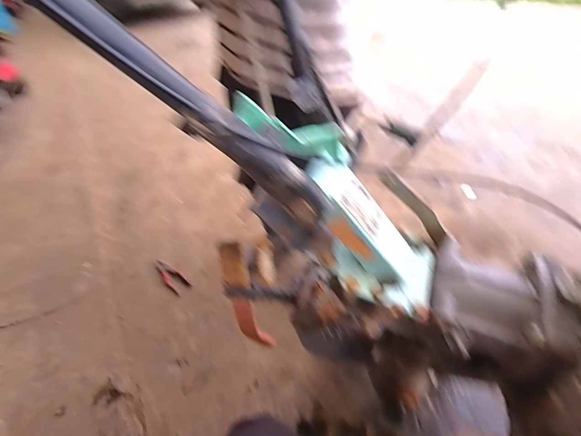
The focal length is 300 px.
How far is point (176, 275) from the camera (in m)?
1.06
